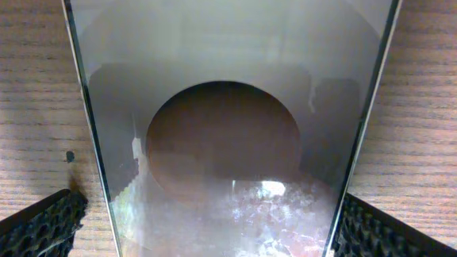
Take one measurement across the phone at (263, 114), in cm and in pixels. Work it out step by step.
Physical size ≈ 8.3 cm
Endpoints: (86, 114), (368, 114)
Size in pixels = 368 - 86 = 282 px
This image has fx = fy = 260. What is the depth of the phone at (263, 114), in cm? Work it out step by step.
Distance from the camera = focal length × physical size / size in pixels = 260 × 8.3 / 282 = 7.7 cm
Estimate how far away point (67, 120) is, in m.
0.081
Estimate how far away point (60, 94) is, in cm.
7.7
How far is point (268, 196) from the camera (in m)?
0.086
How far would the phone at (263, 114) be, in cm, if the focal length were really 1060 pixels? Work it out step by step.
Distance from the camera = focal length × physical size / size in pixels = 1060 × 8.3 / 282 = 31.2 cm
